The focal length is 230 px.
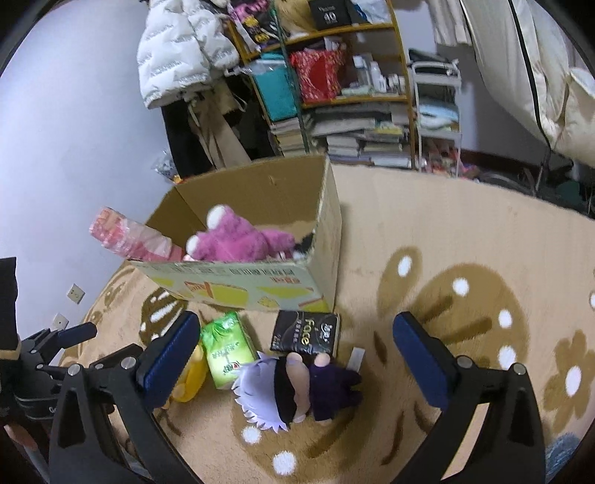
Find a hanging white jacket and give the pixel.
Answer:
(179, 52)

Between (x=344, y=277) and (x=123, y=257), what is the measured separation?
0.276 meters

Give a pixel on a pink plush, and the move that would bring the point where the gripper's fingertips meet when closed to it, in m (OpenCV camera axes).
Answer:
(238, 238), offset (-0.050, -0.043, 0.060)

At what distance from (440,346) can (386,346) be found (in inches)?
5.70

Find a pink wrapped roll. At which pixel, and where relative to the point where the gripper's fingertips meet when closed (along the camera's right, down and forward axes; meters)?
(126, 235), offset (-0.208, -0.051, 0.095)

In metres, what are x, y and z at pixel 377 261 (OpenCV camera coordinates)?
(0.099, 0.017, 0.269)

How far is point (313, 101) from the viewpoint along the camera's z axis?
2.847 ft

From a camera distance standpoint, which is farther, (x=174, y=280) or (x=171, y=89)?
(x=171, y=89)

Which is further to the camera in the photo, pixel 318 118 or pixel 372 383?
pixel 318 118

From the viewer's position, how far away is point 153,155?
1.056 m

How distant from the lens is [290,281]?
18.9 centimetres

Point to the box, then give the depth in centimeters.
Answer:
(242, 287), 22.0 centimeters

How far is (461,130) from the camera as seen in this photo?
2.159ft

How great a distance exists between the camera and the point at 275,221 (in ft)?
1.136

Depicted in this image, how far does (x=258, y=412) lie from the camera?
6.25 inches

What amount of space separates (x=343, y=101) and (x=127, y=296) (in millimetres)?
1014

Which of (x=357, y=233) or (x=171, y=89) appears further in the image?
(x=171, y=89)

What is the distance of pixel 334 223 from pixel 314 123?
3.103 feet

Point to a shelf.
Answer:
(353, 99)

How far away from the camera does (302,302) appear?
221 mm

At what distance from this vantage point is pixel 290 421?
160mm

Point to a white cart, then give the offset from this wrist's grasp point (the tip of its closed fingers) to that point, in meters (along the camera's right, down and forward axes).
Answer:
[435,112], offset (0.559, -0.578, 0.551)

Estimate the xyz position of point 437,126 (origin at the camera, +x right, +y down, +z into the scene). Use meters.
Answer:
(0.559, -0.477, 0.690)
